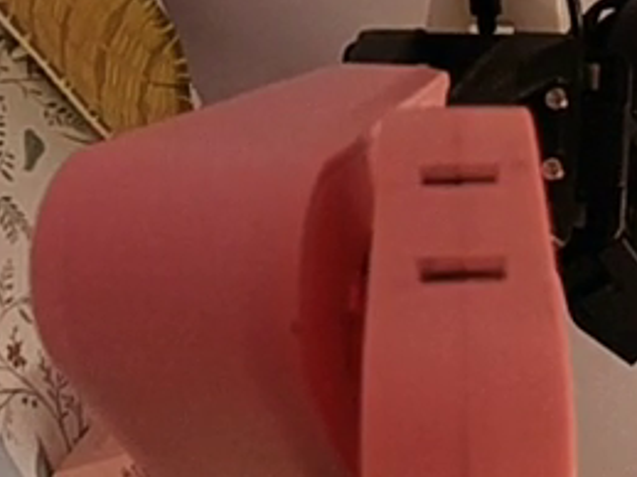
nearer item, point (512, 370) vs point (616, 451):
point (512, 370)
nearer item, point (579, 377) vs point (618, 3):
point (618, 3)
nearer item, point (293, 3) vs point (475, 185):
point (475, 185)
